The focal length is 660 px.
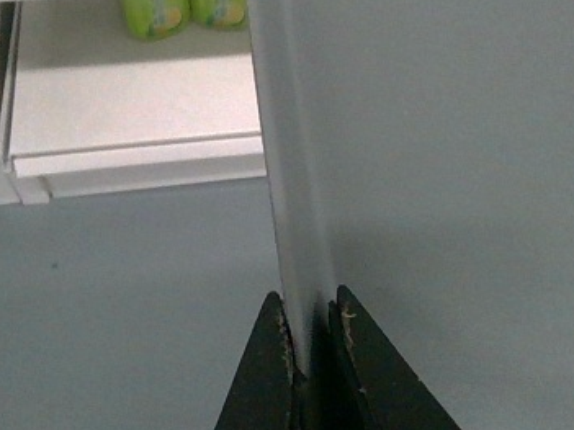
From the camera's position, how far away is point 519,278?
110mm

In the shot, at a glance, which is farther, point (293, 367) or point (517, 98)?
point (517, 98)

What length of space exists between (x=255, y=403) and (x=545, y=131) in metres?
0.07

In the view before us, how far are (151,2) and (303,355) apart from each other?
34.83 inches

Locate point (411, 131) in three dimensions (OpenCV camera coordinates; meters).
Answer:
(0.022, -0.015, 0.119)

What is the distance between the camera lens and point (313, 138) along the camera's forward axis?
0.395 ft

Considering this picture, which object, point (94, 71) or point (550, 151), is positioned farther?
point (94, 71)

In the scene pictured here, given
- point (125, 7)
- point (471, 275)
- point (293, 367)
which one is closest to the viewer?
point (293, 367)

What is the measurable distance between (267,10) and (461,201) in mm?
50

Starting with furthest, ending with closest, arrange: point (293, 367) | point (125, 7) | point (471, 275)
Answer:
point (125, 7), point (471, 275), point (293, 367)

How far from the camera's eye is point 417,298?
0.356ft

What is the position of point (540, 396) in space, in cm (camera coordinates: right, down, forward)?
(3.8, 2.7, 10.4)

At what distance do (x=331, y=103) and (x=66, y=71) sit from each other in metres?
0.89

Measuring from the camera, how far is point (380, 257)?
0.370 ft

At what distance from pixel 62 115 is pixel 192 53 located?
0.21 m

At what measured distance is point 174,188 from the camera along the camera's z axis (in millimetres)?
1049

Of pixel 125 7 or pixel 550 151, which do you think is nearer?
pixel 550 151

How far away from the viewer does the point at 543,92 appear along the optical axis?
0.12 metres

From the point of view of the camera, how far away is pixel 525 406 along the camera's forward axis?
0.341ft

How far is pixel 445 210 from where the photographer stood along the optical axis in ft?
0.38

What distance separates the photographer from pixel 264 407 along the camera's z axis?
0.07 m

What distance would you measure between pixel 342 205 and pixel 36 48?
0.94 m

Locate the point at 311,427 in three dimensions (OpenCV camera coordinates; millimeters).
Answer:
(3, 28, 89)
